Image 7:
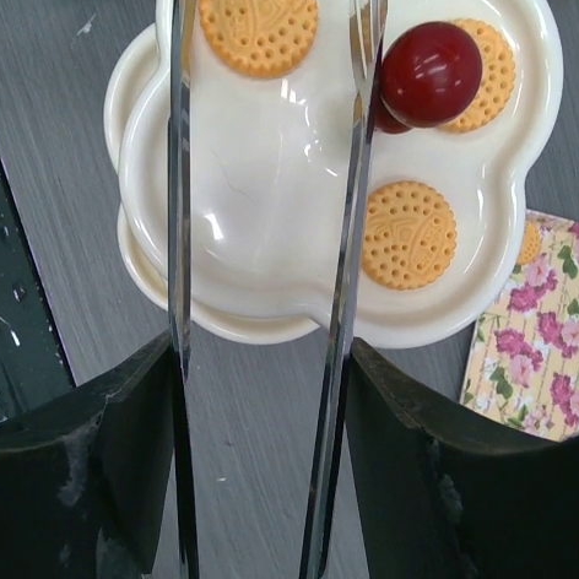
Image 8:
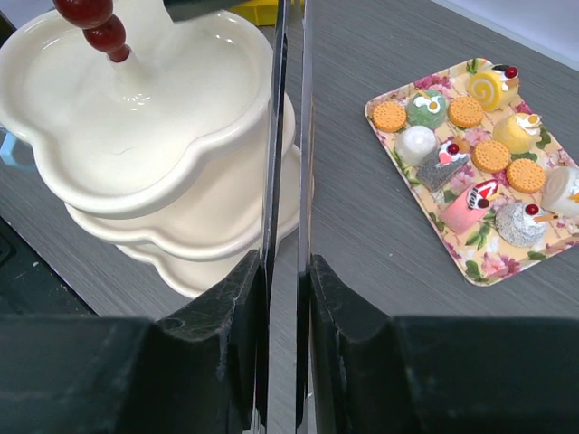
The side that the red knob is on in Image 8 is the left.
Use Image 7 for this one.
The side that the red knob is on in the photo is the right.
